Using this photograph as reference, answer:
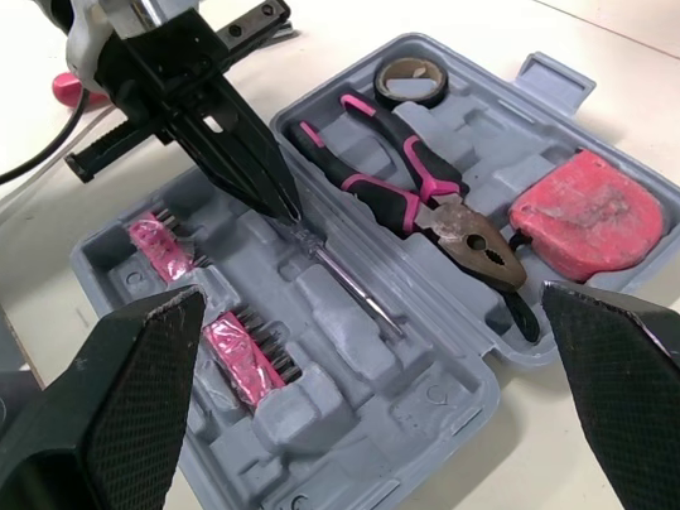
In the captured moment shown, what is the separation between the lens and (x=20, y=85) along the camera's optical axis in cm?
38.3

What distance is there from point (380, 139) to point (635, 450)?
9.24 inches

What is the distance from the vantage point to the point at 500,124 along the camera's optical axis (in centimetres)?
28.0

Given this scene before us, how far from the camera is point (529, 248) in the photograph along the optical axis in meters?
0.236

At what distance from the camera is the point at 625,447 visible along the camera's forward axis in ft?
0.249

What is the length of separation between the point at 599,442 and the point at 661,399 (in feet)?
0.066

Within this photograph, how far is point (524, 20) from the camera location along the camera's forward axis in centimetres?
34.4

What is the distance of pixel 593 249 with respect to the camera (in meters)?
0.218

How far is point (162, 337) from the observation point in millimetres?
78

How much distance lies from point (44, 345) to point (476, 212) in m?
0.233

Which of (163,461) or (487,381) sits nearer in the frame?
(163,461)

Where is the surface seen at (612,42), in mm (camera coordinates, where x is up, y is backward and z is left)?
(135, -320, -174)

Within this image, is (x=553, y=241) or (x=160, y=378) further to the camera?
(x=553, y=241)

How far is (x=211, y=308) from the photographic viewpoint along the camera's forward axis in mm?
236

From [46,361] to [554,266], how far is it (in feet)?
0.841

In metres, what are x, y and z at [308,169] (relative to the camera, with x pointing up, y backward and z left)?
(0.046, -0.275, 0.018)

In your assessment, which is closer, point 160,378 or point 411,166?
point 160,378

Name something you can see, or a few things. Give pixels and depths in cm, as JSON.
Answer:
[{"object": "tool case", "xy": [430, 393], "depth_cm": 20.3}]
